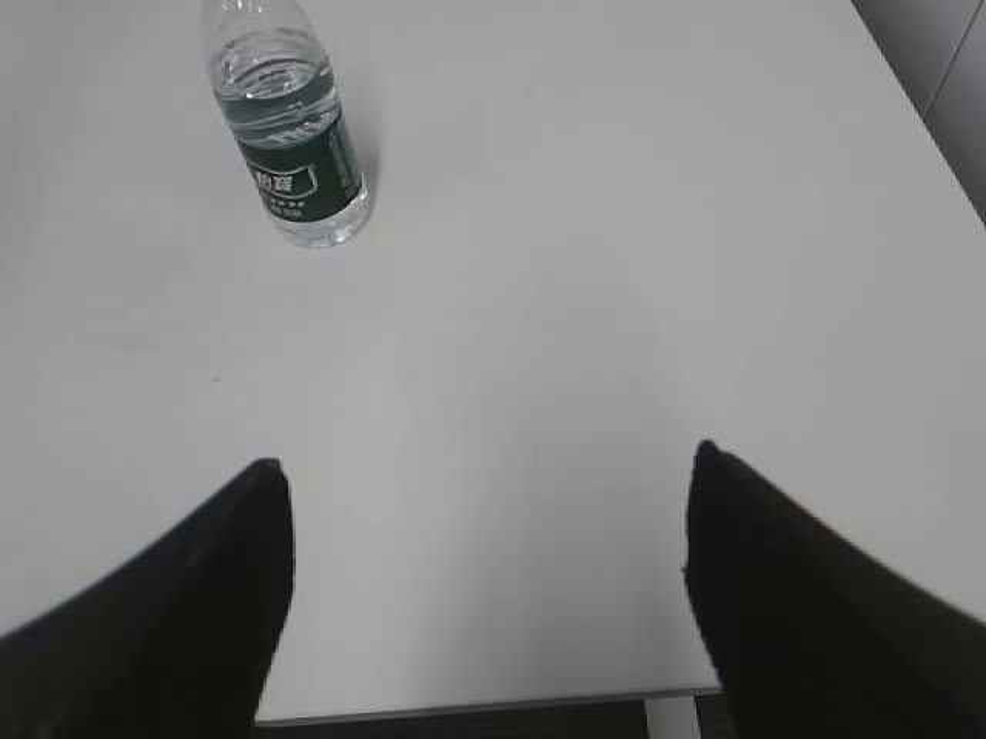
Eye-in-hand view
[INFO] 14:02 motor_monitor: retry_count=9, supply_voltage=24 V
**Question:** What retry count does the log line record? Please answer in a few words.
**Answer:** 9 retries

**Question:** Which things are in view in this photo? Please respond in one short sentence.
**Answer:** A clear plastic bottle with a green label, a white table and two dark gripper fingers are in view.

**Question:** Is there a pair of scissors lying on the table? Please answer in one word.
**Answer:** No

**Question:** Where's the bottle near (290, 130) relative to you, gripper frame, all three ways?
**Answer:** 9.2 centimeters left, 1.4 centimeters up, 28.6 centimeters forward

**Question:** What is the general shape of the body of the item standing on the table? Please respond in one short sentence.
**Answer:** Its body is roughly cylindrical.

